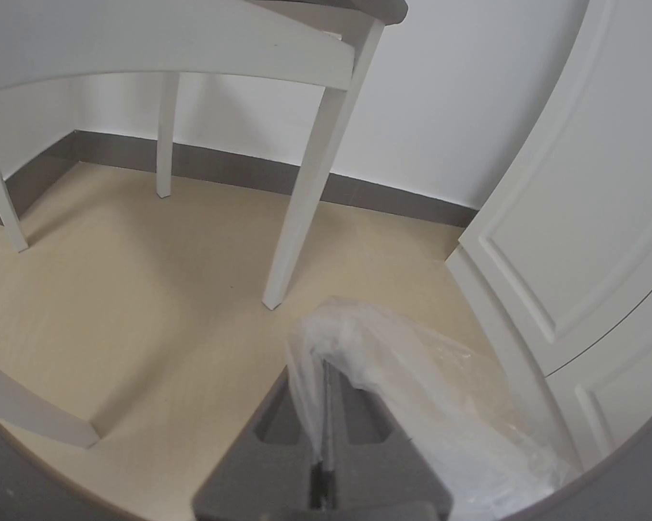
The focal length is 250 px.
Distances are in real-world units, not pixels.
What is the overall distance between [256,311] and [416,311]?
1.109 feet

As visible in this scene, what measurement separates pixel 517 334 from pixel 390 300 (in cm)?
29.6

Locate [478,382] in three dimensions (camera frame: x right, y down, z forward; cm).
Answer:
(28.3, 23.8, 41.2)

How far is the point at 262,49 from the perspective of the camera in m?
0.100

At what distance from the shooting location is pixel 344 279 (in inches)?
20.89

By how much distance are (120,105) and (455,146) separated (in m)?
0.914

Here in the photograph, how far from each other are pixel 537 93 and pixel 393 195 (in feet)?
1.943

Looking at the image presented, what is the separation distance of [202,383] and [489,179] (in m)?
0.983

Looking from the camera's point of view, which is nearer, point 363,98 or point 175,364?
point 175,364

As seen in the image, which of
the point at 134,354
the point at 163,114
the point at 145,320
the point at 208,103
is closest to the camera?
the point at 134,354

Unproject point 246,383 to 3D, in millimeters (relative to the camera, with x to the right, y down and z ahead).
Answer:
(-108, 173, 326)

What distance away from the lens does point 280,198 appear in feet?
2.140

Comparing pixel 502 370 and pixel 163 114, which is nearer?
pixel 163 114

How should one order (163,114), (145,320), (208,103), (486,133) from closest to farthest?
1. (145,320)
2. (163,114)
3. (208,103)
4. (486,133)

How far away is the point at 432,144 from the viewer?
63.3 cm

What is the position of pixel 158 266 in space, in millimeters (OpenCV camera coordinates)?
(-293, 18, 389)

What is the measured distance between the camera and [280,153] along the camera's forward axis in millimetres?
586

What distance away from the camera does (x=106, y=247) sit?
365 millimetres

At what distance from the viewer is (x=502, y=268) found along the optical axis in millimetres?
507

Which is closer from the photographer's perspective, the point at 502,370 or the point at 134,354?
the point at 134,354

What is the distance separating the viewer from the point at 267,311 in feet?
1.365

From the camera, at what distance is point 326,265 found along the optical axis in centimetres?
54.0

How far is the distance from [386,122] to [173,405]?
2.325 ft
